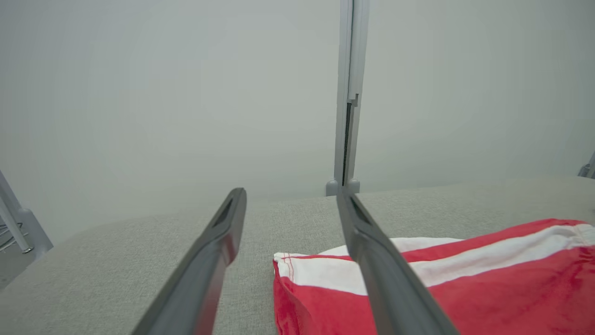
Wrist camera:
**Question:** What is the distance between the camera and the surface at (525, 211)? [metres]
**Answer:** 0.35 metres

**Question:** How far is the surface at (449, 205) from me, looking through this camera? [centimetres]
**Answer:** 37 centimetres

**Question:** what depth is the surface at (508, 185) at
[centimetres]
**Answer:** 45 centimetres

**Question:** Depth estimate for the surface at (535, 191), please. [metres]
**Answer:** 0.42 metres

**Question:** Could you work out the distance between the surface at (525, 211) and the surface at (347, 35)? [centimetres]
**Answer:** 54 centimetres

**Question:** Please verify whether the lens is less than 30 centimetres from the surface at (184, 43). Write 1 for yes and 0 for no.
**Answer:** 0

